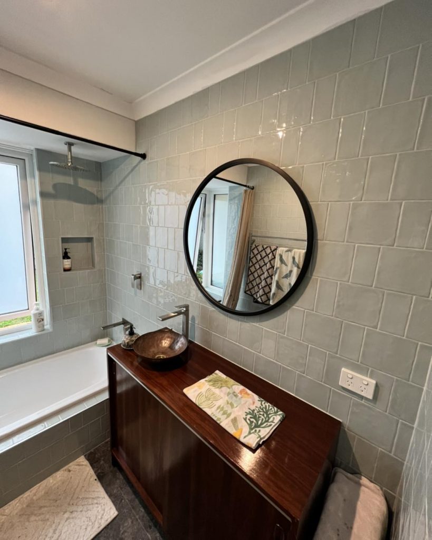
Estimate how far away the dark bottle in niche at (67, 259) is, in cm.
218.4
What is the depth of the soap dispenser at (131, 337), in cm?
143.0
